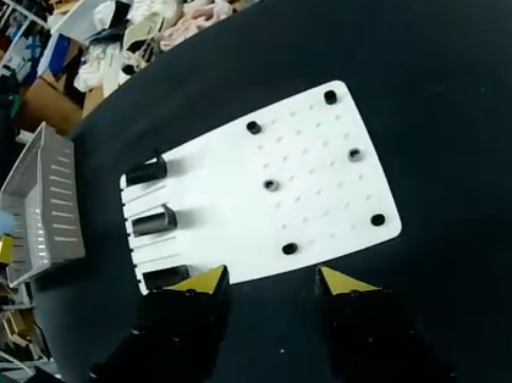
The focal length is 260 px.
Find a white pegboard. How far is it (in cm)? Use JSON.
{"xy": [236, 225], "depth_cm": 24.4}
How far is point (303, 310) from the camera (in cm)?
21.9
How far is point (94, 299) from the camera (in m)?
0.30
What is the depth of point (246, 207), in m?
0.24
